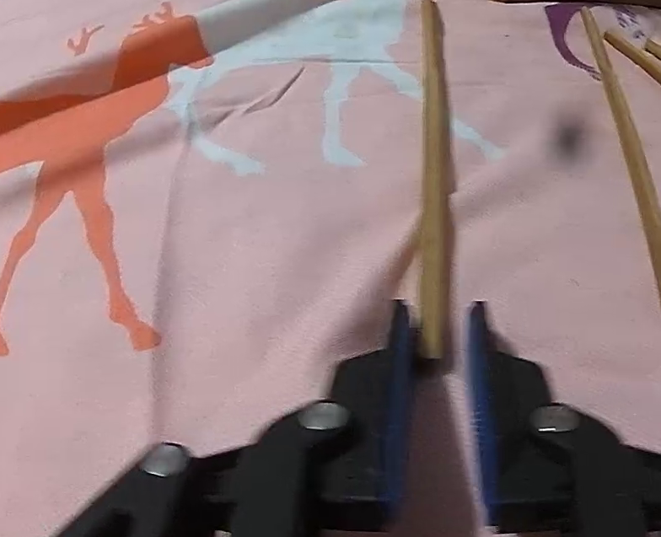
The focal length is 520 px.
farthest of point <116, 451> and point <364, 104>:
point <364, 104>
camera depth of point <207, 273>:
145 millimetres
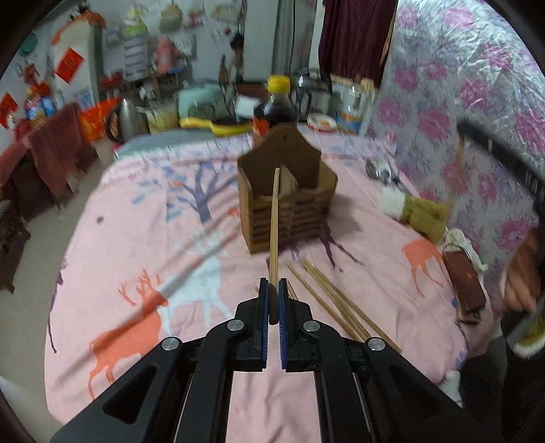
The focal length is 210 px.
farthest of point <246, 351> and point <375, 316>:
point <375, 316>
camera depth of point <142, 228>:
371 millimetres
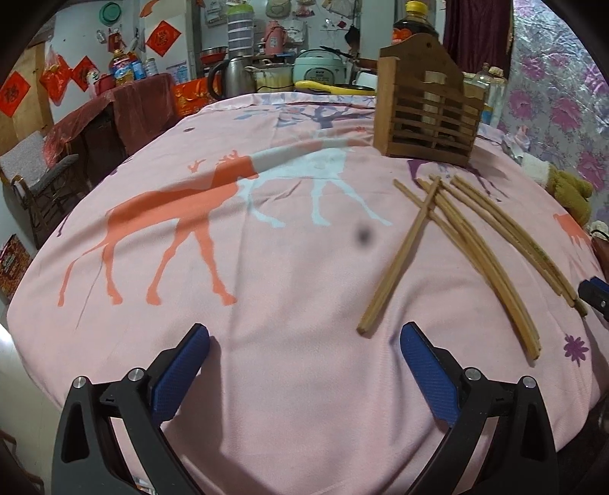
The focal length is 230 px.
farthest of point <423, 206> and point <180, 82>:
point <180, 82>
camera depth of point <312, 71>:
683 millimetres
